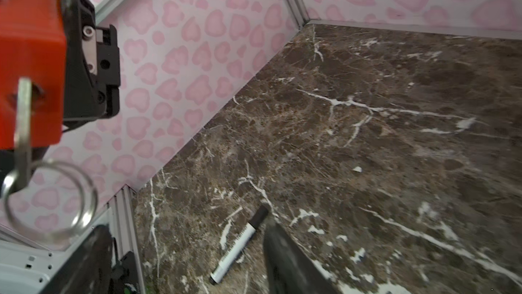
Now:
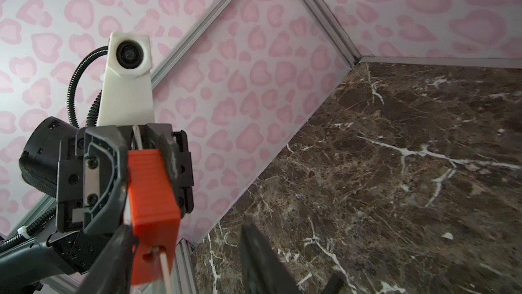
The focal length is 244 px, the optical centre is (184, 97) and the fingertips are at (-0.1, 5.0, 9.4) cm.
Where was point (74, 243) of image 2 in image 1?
out of view
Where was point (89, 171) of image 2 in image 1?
out of view
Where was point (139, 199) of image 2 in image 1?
[1, 17]
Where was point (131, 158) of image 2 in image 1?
out of view
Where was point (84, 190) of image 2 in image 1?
out of view
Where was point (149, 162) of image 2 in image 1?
out of view
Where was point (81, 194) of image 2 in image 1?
out of view
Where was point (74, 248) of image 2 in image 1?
out of view
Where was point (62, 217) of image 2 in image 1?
out of view
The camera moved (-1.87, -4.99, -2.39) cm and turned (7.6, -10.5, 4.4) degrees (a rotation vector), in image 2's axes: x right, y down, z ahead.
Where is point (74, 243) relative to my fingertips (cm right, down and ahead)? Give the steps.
Same point in image 1: out of view, so can't triangulate
Depth by eye ≈ 26.2 cm
Right of the camera ≈ -11.9 cm
Down from the camera ≈ 14.6 cm
From the fingertips = (right, down, depth) − fingertips = (-11.9, 14.6, 26.2) − (-0.1, 5.0, 9.4) = (-11.8, 9.6, 16.8) cm
Between the fingers? no
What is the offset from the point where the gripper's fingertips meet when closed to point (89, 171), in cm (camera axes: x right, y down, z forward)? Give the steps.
Same point in image 1: out of view, so can't triangulate
Depth by eye ≈ 16.6 cm
Right of the camera ≈ -6.5 cm
Down from the camera ≈ 4.7 cm
From the fingertips = (right, down, depth) − fingertips = (-6.5, 4.7, 16.6) − (-0.1, 5.0, 9.4) = (-6.4, -0.3, 7.2) cm
Between the fingers? no
